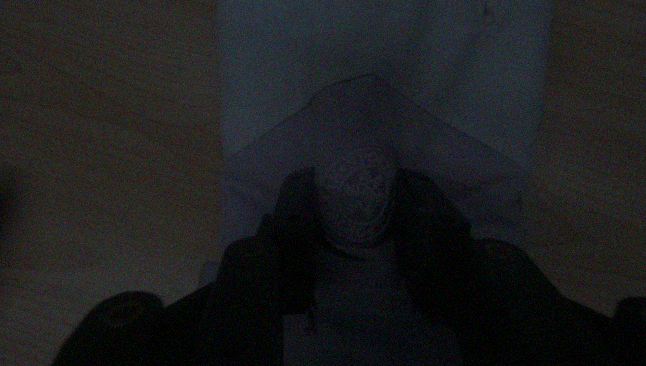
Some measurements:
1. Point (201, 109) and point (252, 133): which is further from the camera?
Point (201, 109).
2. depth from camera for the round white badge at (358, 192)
3.6 inches.
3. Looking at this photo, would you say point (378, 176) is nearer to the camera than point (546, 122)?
Yes.
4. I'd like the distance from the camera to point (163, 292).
4.8 inches.
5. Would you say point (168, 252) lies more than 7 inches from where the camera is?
No.
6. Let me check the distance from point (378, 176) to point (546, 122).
2.7 inches.
